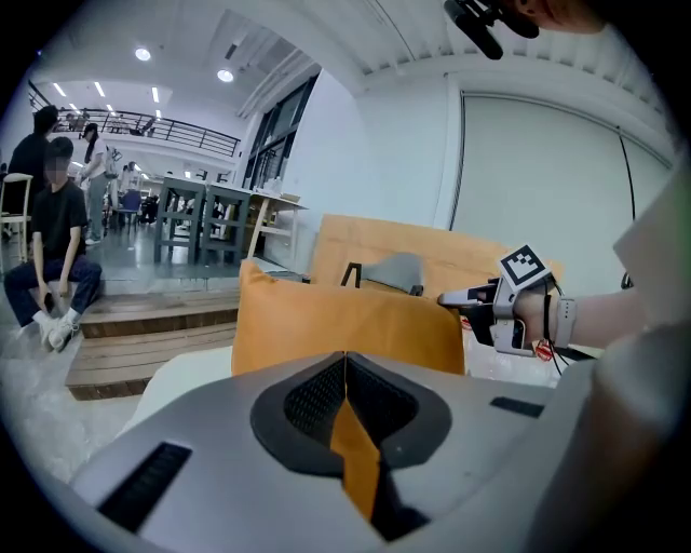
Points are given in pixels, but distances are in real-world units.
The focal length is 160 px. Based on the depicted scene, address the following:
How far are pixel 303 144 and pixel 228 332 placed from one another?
261.1cm

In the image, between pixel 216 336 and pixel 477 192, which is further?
pixel 477 192

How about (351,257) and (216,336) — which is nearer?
(216,336)

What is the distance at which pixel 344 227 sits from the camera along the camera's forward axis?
147.5 cm

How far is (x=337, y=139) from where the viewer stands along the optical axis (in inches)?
64.72

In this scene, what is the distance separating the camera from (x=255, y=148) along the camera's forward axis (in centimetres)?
420.5

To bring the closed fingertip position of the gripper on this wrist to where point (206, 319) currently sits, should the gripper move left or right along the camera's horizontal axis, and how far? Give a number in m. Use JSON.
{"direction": "left", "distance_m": 0.831}

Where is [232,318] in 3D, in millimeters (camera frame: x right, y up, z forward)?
(-723, -288, 927)

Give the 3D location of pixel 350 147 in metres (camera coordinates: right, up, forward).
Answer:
(0.074, 1.396, 1.533)

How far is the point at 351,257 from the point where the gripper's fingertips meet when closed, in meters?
1.34

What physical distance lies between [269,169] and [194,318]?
4015mm

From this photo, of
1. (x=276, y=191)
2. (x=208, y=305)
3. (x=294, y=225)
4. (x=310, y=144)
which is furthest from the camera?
(x=310, y=144)

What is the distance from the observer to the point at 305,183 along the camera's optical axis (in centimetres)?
199.3

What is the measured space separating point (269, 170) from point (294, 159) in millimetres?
1789

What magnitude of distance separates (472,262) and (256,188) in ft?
16.00

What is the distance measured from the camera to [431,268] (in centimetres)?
104.7

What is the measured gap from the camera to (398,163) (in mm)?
1226

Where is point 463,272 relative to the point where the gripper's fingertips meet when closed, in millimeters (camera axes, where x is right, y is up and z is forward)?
(770, 62, 810)

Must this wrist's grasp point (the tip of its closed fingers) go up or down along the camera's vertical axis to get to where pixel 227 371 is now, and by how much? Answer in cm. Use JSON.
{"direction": "down", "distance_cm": 11.9}

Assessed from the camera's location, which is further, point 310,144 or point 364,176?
point 310,144

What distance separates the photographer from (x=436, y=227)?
106.7cm

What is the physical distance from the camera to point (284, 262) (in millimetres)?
1949

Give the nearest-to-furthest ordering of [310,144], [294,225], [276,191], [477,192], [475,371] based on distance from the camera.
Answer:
[475,371], [477,192], [276,191], [294,225], [310,144]

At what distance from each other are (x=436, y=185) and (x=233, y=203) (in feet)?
6.24

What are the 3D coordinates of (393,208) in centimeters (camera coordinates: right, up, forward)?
(41.6, 54.4, 127.8)

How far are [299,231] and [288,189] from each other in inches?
39.01

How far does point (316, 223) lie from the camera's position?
1836 mm
